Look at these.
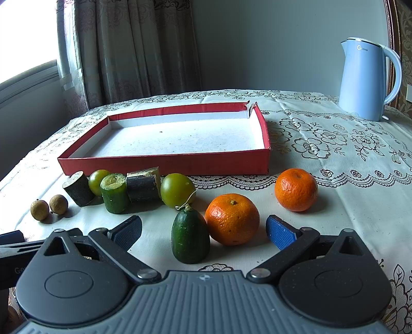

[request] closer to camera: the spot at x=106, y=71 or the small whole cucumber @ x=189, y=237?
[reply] small whole cucumber @ x=189, y=237
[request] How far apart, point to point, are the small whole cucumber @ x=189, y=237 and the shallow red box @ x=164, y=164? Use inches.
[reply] 4.4
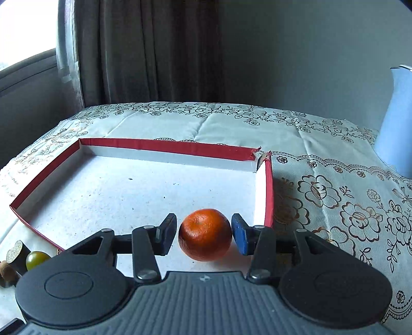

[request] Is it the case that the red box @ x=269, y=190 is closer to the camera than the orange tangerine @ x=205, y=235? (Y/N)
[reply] N
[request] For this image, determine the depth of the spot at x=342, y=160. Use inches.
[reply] 11.3
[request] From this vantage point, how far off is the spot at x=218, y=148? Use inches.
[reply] 10.2
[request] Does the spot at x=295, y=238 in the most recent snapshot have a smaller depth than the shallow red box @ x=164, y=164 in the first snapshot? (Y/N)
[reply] Y
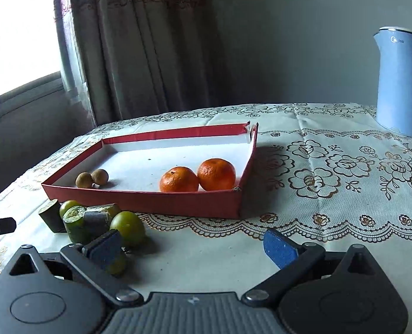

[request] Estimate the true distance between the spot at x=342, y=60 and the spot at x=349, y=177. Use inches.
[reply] 35.5
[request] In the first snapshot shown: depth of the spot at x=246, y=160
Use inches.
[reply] 8.3
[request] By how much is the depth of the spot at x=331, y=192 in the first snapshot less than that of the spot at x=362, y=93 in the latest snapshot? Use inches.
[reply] 24.7
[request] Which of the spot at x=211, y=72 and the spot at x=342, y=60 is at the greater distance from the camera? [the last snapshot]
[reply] spot at x=211, y=72
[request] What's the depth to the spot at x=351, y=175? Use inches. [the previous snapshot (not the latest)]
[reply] 9.9
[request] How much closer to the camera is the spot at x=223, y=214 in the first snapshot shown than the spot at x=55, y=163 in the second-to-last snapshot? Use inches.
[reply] 4.3
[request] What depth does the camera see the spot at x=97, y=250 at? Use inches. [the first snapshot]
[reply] 2.9
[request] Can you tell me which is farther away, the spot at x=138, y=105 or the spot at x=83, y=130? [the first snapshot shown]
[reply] spot at x=138, y=105
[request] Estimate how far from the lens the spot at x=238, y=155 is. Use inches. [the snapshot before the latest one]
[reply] 10.0
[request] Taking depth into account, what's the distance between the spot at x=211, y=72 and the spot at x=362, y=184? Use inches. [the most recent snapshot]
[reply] 47.4
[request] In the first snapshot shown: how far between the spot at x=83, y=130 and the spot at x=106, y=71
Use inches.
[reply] 15.2
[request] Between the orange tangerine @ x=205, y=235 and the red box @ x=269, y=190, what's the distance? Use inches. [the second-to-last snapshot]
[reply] 4.0
